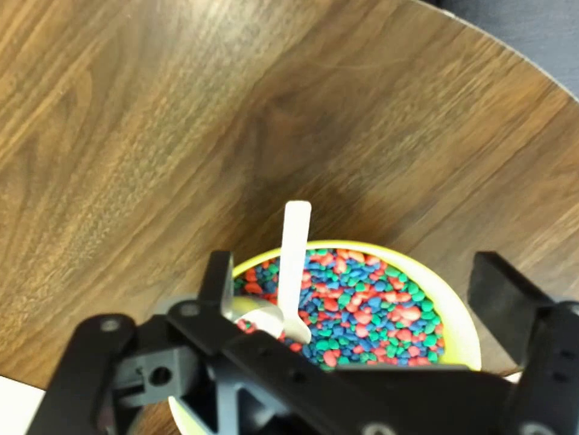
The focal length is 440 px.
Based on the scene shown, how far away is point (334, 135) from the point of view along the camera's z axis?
0.271 meters

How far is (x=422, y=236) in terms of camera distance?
0.976 feet

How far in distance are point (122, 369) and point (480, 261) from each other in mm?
121

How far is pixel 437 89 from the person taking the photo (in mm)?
266

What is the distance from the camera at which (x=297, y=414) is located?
2.97 inches

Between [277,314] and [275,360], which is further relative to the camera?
[277,314]

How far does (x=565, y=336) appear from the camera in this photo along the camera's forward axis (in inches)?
4.03

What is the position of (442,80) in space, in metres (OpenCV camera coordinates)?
(0.089, -0.080, 0.265)

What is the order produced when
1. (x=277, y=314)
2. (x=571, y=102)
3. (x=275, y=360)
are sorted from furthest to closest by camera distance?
(x=571, y=102) > (x=277, y=314) > (x=275, y=360)

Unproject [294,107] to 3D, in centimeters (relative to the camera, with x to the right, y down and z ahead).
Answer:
(0.2, -6.5, 26.4)

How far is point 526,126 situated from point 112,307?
11.46 inches

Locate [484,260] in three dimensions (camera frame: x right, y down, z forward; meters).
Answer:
(0.066, 0.014, 0.153)

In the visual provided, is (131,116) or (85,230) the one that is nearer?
(131,116)

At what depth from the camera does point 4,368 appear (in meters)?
0.308

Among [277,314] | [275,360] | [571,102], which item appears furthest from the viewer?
[571,102]

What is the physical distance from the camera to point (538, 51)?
0.891m

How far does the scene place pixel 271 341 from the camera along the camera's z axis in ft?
0.312

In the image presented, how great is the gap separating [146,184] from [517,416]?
0.241 metres

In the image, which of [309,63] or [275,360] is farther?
[309,63]

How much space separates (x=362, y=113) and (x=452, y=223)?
0.095 meters

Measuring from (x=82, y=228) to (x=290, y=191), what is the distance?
13.6 centimetres

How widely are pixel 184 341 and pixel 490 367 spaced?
0.305 m

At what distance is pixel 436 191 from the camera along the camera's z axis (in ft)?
0.944
